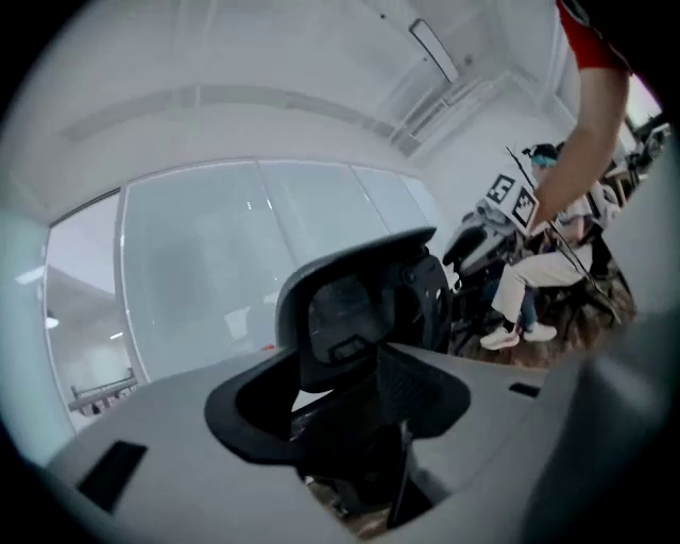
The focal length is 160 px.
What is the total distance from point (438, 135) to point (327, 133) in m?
2.18

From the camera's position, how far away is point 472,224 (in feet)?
0.85

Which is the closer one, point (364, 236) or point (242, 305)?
point (242, 305)

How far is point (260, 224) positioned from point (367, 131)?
2866mm

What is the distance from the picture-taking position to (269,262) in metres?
1.05

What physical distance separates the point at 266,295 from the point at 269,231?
48.1 centimetres

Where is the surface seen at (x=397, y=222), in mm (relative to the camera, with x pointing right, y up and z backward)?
(711, 597, -1868)

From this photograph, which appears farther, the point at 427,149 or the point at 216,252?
the point at 427,149

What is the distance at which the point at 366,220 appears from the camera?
63.48 inches

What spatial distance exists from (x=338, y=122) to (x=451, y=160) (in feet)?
7.56

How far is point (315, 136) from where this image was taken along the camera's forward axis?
5.538ft

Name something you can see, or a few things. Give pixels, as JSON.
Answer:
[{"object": "backrest", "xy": [362, 308]}]

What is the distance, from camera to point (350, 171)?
177.0cm

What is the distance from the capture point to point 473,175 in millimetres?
2270

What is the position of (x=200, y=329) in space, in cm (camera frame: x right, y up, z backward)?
(-81.8, -34.6, -73.1)

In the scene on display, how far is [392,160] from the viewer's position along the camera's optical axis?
8.070ft

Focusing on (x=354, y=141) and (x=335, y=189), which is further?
(x=354, y=141)

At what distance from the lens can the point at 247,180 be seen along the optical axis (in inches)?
44.56
